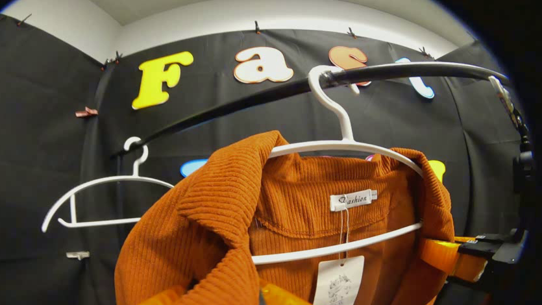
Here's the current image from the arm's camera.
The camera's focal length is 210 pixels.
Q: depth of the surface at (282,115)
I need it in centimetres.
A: Roughly 75.7 centimetres.
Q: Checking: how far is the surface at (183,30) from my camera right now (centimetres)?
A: The surface at (183,30) sits about 103.0 centimetres away.
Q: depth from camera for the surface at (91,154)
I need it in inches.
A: About 27.2 inches from the camera.
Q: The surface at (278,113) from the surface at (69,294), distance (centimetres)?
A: Just about 122.3 centimetres.
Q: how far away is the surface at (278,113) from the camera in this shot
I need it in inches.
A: The depth is 29.9 inches.
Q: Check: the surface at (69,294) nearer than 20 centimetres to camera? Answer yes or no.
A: No.
